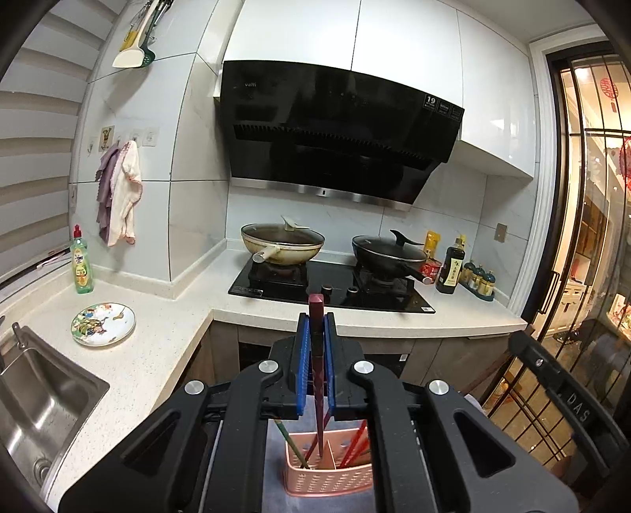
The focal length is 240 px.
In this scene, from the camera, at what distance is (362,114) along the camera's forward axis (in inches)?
28.80

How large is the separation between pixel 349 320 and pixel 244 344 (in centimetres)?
34.2

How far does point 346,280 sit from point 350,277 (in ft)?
0.16

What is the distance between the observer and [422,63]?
0.63 meters

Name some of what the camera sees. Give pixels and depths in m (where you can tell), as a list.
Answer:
- cream wok (282, 245): 0.791 m
- glass door (588, 237)
- green soap bottle (82, 263)
- pink perforated utensil holder (329, 474)
- black wok (389, 255): 0.856 m
- dark red chopstick (318, 375)

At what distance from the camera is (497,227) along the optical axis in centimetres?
107.7

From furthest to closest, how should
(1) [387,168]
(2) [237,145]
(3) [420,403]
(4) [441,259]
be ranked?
(4) [441,259] → (1) [387,168] → (2) [237,145] → (3) [420,403]

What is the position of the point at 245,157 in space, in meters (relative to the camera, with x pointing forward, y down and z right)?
(0.965, -0.429, -0.307)

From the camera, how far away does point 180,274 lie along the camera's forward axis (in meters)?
0.71

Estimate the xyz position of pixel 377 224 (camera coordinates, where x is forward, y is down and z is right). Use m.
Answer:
(1.221, -0.163, 0.316)

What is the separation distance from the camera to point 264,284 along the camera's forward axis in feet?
2.84

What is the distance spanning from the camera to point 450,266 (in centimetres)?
100.0

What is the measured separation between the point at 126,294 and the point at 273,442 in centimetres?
63.1

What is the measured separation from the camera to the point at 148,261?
0.62m

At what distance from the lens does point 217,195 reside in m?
0.97

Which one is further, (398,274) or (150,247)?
(398,274)

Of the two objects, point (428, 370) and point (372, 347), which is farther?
point (428, 370)

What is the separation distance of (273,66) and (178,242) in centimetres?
65.6
